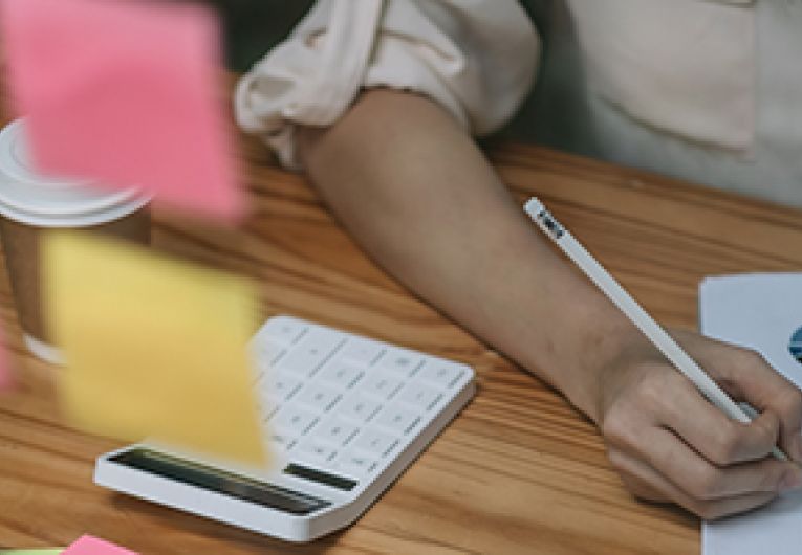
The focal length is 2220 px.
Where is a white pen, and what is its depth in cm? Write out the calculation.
Position in the image: (636, 314)
Opposite edges: (527, 201), (781, 459)
Apparent span = sqrt((781 - 527)**2 + (459 - 201)**2) = 362 px
Real span ~ 13.0 cm
Distance from the camera = focal length * real span / apparent span = 2220 * 13.0 / 362 = 79.7 cm
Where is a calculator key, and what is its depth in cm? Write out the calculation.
Position in the image: (311, 352)
Opposite edges: (285, 369), (339, 334)
Apparent span = sqrt((339 - 285)**2 + (369 - 334)**2) = 64 px
Real span ~ 2.5 cm
Distance from the camera = focal length * real span / apparent span = 2220 * 2.5 / 64 = 86.7 cm
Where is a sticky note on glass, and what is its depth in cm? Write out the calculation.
Position in the image: (152, 347)
Opposite edges: (45, 242), (263, 451)
Apparent span = sqrt((263 - 45)**2 + (451 - 242)**2) = 302 px
Real span ~ 11.8 cm
Distance from the camera = focal length * real span / apparent span = 2220 * 11.8 / 302 = 86.7 cm
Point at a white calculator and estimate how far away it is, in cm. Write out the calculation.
Position in the image: (311, 433)
Opposite edges: (98, 483), (469, 367)
Apparent span = sqrt((469 - 98)**2 + (483 - 367)**2) = 389 px
Real span ~ 14.6 cm
Distance from the camera = focal length * real span / apparent span = 2220 * 14.6 / 389 = 83.3 cm
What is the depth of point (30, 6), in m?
1.10
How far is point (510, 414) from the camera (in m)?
0.86
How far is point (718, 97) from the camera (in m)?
1.02
